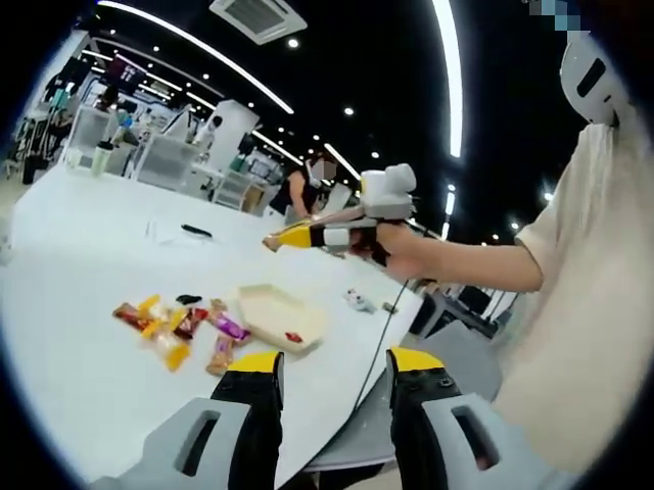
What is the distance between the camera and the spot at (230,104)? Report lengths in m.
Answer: 4.21 m.
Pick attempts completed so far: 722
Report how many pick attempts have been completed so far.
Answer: 722 pick attempts have been completed so far.
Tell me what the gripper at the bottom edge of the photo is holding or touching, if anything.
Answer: The gripper isn't holding anything; there is nothing between its jaws.
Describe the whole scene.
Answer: A white table holds a group of colorful wrapped snacks beside a shallow beige tray with a small red item in it. A person in a light shirt stands on the right, holding out another gripper device with a yellow tip. Behind them is a large room with a dark ceiling, bright strip lights, workstations and another person.
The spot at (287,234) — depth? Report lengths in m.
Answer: 0.29 m.
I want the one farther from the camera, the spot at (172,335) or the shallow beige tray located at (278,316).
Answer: The shallow beige tray located at (278,316).
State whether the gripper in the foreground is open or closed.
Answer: The gripper is open, with a clear gap between its two yellow-tipped jaws.
